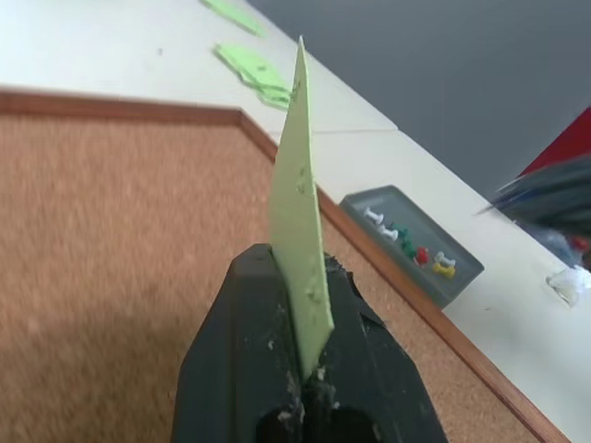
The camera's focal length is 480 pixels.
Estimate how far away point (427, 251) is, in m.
0.33
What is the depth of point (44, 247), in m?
0.15
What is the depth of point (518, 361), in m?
0.29
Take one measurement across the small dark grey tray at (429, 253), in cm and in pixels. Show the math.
Actual size ≈ 9.1 cm
Edges: (367, 191), (464, 288)
Size in pixels = sqrt((464 - 367)^2 + (288 - 191)^2) = 137 px
